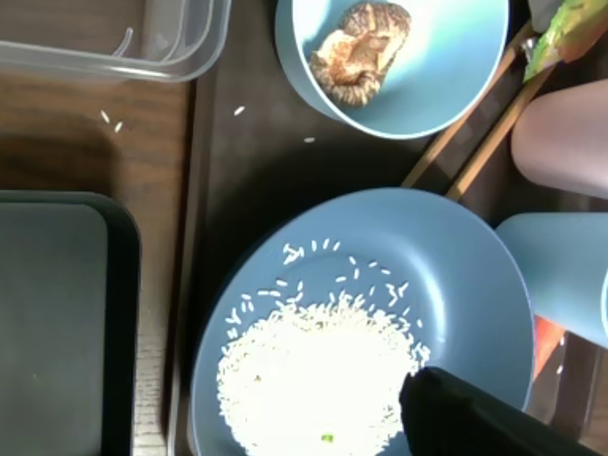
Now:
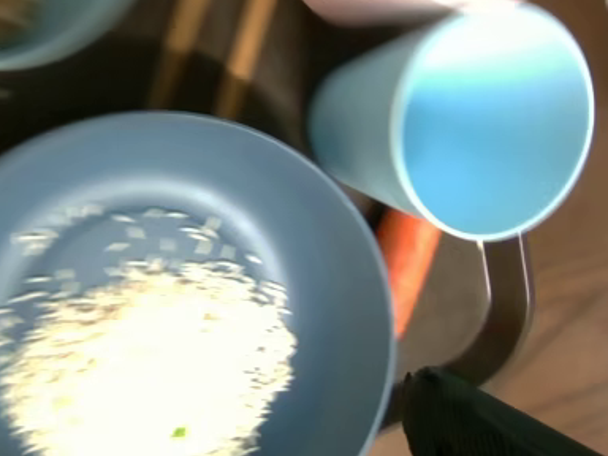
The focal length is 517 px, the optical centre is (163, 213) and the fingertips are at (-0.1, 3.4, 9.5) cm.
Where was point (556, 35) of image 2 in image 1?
out of view
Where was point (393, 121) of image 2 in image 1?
out of view
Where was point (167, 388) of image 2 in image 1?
[330, 399]
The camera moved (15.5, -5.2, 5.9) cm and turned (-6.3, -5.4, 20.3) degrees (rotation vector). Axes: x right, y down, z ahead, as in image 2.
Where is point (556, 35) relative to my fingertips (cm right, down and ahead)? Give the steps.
In image 1: out of view, so can't triangulate
Depth ≈ 16.8 cm
Right of the camera ≈ 13.0 cm
Down from the camera ≈ -5.9 cm
From the fingertips = (right, down, depth) − fingertips = (13.0, -5.9, 16.8) − (-0.1, 3.4, 9.5) = (13.1, -9.3, 7.3) cm
Would closing now pinch that exact spot? no
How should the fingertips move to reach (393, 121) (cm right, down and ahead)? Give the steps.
In image 1: out of view, so can't triangulate
Depth ≈ 16.4 cm
Right of the camera = (x − centre x) × depth ÷ focal length = (393 − 163) × 16.4 ÷ 517 = 7.3 cm
Down from the camera = (y − centre y) × depth ÷ focal length = (121 − 213) × 16.4 ÷ 517 = -2.9 cm
From the fingertips = (right, down, depth) − fingertips = (7.3, -2.9, 16.4) − (-0.1, 3.4, 9.5) = (7.4, -6.3, 6.9) cm
Would closing now pinch that exact spot? no
